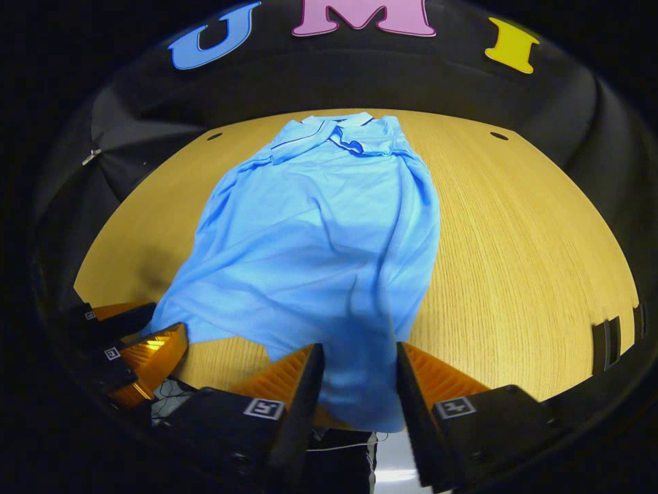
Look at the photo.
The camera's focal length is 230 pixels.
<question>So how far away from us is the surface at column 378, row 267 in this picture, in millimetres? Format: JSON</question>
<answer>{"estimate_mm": 175}</answer>
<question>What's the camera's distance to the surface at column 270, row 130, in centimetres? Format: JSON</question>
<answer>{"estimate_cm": 48.7}</answer>
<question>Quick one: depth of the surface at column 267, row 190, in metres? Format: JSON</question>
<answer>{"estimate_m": 0.271}</answer>
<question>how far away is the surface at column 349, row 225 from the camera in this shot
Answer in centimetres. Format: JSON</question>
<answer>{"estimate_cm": 21.2}</answer>
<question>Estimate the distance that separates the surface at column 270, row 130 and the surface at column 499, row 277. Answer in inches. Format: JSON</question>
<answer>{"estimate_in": 23.3}</answer>
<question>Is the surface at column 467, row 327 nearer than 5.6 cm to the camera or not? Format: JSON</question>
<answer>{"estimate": false}</answer>
